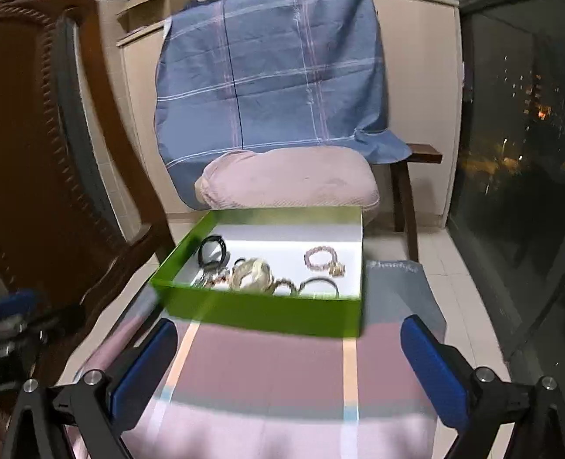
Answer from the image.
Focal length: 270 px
**Question:** pixel (x=352, y=156) vs pixel (x=206, y=311), which is further away
**Answer:** pixel (x=352, y=156)

**Question:** Which has more distance from the camera: pixel (x=360, y=445) or the green box at (x=260, y=308)?
**Answer:** green box at (x=260, y=308)

**Question:** In this image, is pixel (x=121, y=125) over 100 millimeters away from the camera? Yes or no?
**Answer:** yes

**Question:** Between pixel (x=194, y=341) and pixel (x=350, y=120), which is further from where the shot was taken?
**Answer:** pixel (x=350, y=120)

**Question:** distance camera pixel (x=180, y=311)
Give it in millimetres.
**Answer:** 342

